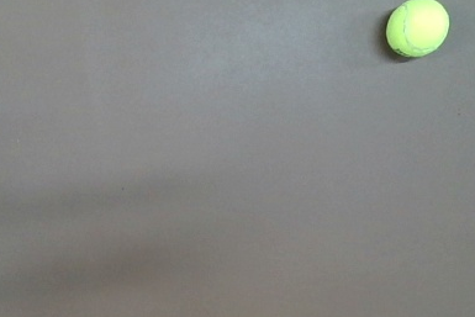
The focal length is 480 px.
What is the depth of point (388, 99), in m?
0.605
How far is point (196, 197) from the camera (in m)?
0.640
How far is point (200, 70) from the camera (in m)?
0.605
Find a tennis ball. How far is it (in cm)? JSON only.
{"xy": [417, 28], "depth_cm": 53.6}
